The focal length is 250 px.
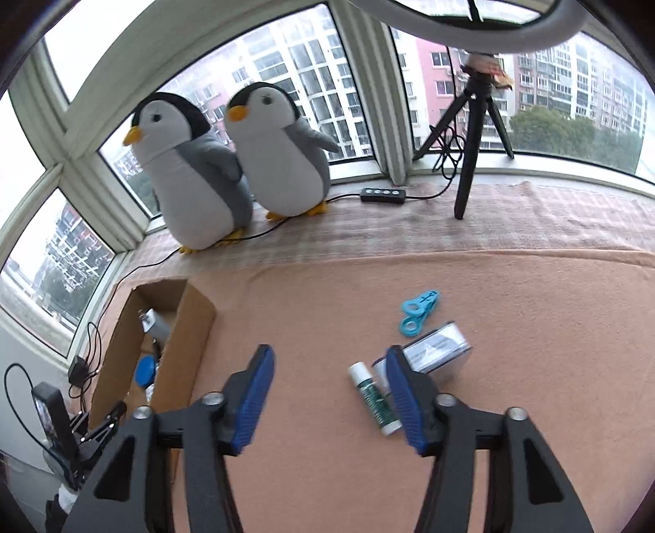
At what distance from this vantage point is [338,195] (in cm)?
40.2

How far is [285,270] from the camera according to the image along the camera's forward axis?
33.4 cm

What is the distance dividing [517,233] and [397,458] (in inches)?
11.72

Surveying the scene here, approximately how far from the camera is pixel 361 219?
352mm

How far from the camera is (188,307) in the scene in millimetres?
270

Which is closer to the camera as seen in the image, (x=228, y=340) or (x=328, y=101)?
(x=228, y=340)

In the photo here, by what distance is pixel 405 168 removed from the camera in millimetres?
362

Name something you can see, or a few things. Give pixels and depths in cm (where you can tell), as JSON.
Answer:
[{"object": "green-and-white tube", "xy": [373, 397], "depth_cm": 19.6}, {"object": "black tripod", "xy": [470, 123], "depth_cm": 22.1}, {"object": "clear case", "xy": [433, 350]}, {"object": "blue clip", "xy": [418, 312], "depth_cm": 21.4}]

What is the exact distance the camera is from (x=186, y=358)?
0.259 m

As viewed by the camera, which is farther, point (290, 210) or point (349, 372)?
point (290, 210)

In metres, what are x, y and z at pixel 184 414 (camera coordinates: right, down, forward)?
(-0.046, 0.042, 0.064)

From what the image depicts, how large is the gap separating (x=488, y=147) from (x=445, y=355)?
15.51 inches

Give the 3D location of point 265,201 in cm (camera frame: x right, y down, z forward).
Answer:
(-9.7, -12.8, 36.7)

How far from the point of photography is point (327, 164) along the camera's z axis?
34.6 cm

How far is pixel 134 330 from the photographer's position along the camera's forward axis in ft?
1.062

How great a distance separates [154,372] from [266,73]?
0.482 meters

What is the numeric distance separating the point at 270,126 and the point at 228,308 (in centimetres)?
24.6

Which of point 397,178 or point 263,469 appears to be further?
point 397,178
